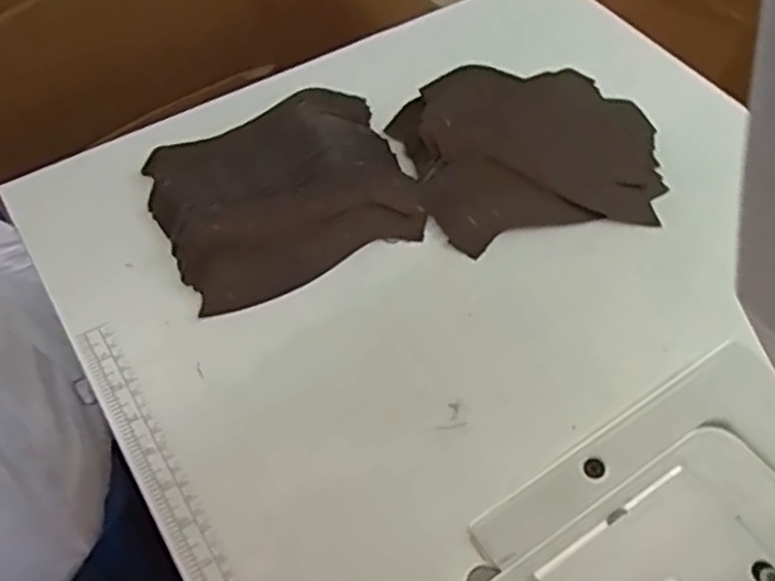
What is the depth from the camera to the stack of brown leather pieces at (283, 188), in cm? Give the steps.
Edge pixels: (180, 274), (415, 181)
Actual span across the line of sight ≈ 18.1 cm
Span in pixels = sqrt((415 - 180)^2 + (274 - 181)^2) = 253 px
Focal length ≈ 770 px
Depth = focal length * actual span / span in pixels = 770 * 18.1 / 253 = 55.1 cm
